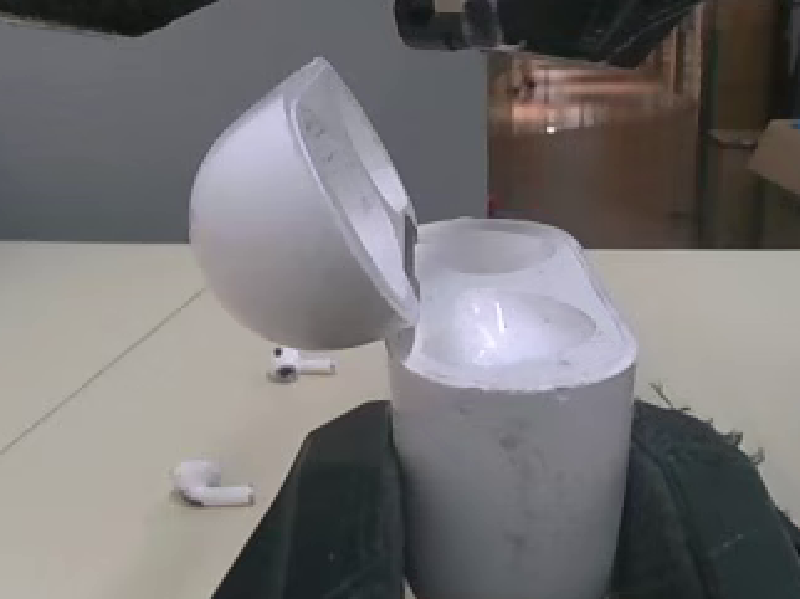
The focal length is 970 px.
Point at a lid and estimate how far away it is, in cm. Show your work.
Position in the image: (301, 212)
Endpoints: (243, 116), (364, 342)
Span in the image = sqrt((364 - 243)^2 + (342 - 116)^2) = 256 px
True span: about 2.0 cm
Depth = focal length * true span / span in the image = 970 * 2.0 / 256 = 7.6 cm
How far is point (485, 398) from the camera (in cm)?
7.3
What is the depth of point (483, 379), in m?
0.074
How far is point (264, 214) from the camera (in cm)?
7.4
